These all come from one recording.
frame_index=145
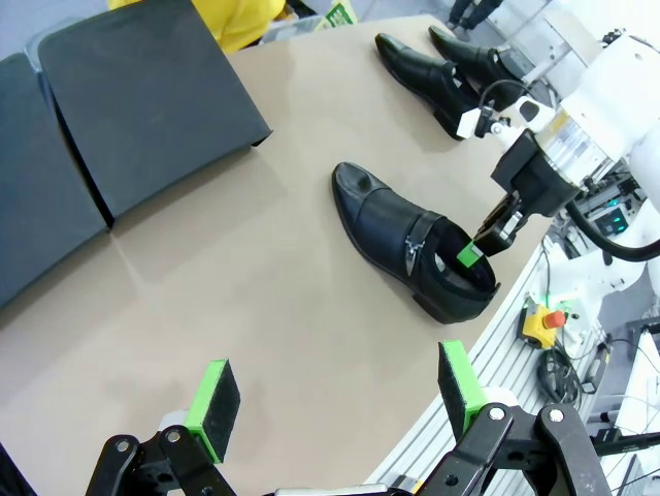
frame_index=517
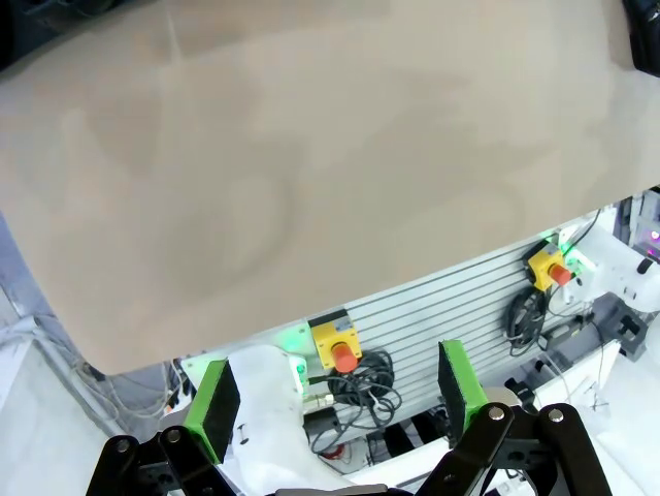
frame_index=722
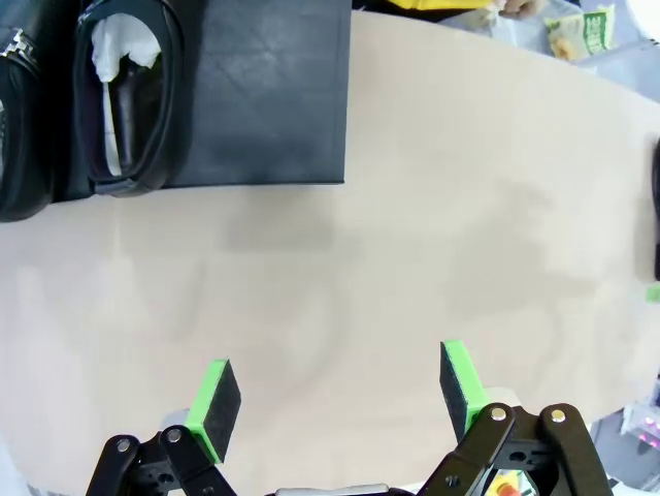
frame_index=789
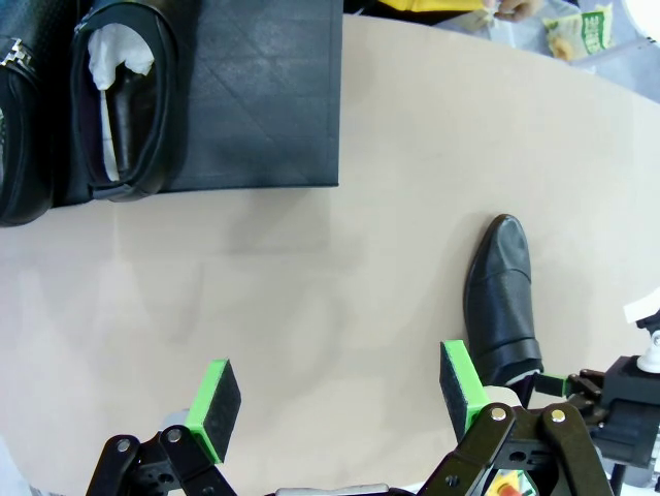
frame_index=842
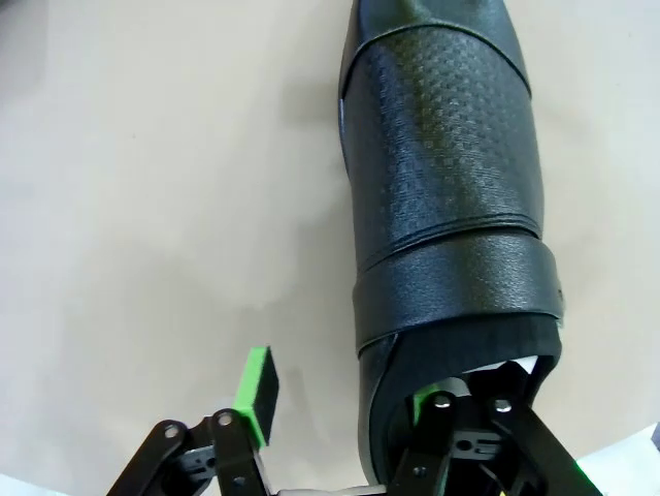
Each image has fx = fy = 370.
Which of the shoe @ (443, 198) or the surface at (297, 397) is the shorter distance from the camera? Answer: shoe @ (443, 198)
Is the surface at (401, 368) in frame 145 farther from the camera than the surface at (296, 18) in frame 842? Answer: yep
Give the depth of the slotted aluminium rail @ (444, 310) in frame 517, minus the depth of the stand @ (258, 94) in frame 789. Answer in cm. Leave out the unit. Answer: 47.5
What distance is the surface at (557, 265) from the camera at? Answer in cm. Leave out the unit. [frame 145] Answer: 83.9
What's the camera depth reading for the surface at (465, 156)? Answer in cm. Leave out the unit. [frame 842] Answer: 10.7
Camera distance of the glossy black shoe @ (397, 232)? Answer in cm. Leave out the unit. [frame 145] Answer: 46.4
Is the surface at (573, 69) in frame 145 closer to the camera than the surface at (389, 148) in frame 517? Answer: nope
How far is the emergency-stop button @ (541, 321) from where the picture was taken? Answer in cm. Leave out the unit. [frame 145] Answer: 72.6
